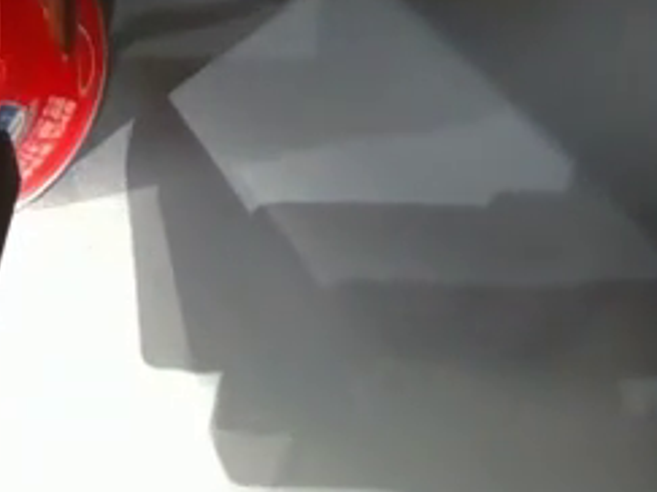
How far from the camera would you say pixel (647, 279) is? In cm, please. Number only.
18.2

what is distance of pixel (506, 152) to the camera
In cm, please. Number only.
18.1

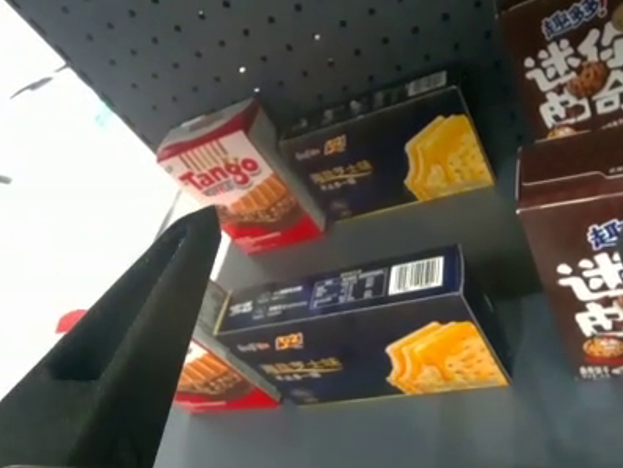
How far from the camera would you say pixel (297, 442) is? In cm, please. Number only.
37.3

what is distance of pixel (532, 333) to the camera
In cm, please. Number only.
33.0

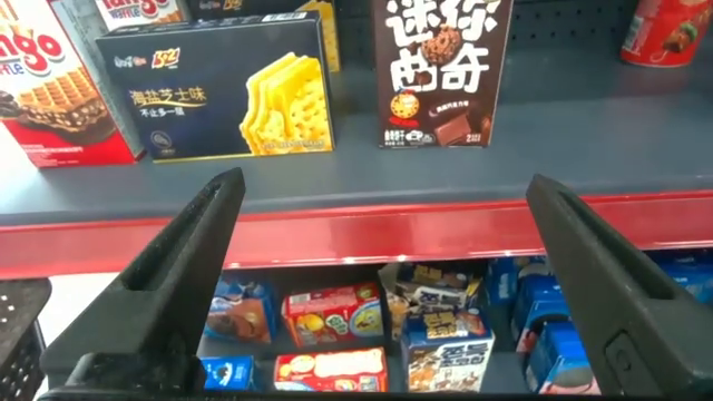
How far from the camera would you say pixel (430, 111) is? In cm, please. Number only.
28.9

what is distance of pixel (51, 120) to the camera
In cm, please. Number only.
30.0

